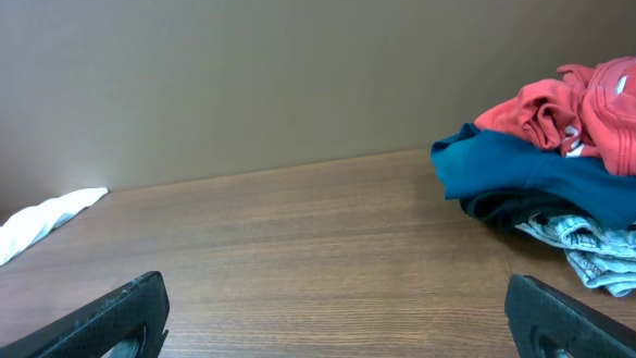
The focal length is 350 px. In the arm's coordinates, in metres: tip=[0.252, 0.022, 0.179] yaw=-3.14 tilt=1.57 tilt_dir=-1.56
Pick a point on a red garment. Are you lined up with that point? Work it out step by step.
Red garment: pixel (612, 114)
Going straight down, the gripper lands: below the image
Gap right in the image ≈ 0.222 m
Gap up in the image ≈ 0.226 m
Image right, in the arm's axes = (cos(yaw), sin(yaw)) = (cos(-3.14), sin(-3.14)) = (-1.000, -0.002)
Image up, in the arm's axes = (-sin(yaw), cos(yaw)) = (0.002, -1.000)
Move = gap right × image right + gap up × image up = 0.222 × (-1.000, -0.002) + 0.226 × (0.002, -1.000) = (-0.222, -0.226) m
Goal = tip + move = (0.252, 0.022) + (-0.222, -0.226) = (0.030, -0.204) m
Distance to move = √((-0.222)² + (-0.226)²) = 0.317 m
Lined up (within 0.02 m)? 0.317 ≥ 0.02, so no
